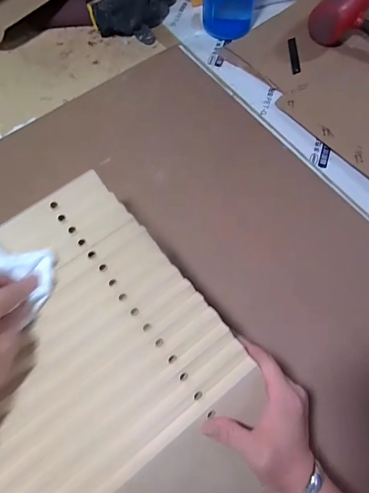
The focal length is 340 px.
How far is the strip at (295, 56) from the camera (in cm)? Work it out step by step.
Edge pixels: (291, 38), (297, 74)
Actual span ~ 7.3 cm
Span in pixels = sqrt((297 - 291)**2 + (74 - 38)**2) = 36 px
Distance from the camera = focal length * actual span / span in pixels = 340 * 7.3 / 36 = 68.9 cm
